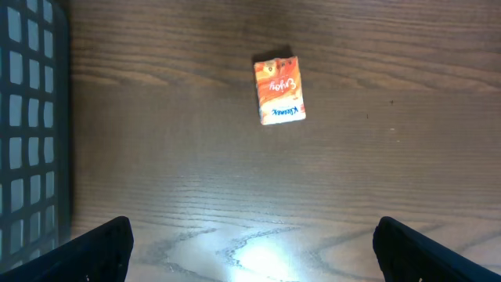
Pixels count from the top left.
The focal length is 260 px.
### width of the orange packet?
5.0 centimeters

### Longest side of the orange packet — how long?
7.4 centimeters

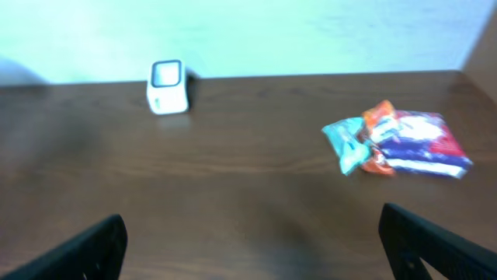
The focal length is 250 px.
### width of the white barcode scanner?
9.1 centimeters

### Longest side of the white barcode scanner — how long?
13.3 centimeters

